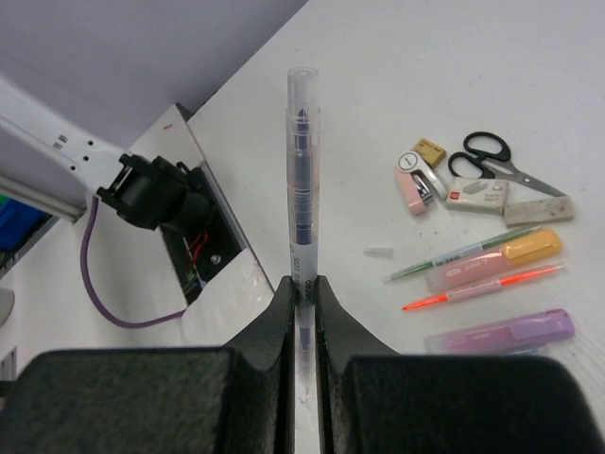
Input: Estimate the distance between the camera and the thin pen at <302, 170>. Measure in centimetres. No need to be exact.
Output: The depth of the thin pen at <302, 170> is 11 cm.
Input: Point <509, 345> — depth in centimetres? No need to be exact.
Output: Along the camera's viewing axis, point <509, 345> is 31 cm out.
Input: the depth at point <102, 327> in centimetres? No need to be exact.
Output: From where the picture was taken, point <102, 327> is about 59 cm away.
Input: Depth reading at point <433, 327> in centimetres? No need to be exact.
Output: Seen from the camera, point <433, 327> lies at a depth of 35 cm.
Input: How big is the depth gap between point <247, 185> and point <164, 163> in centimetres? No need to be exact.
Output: The distance from the camera to point <247, 185> minus the distance to point <164, 163> comes out to 9 cm.
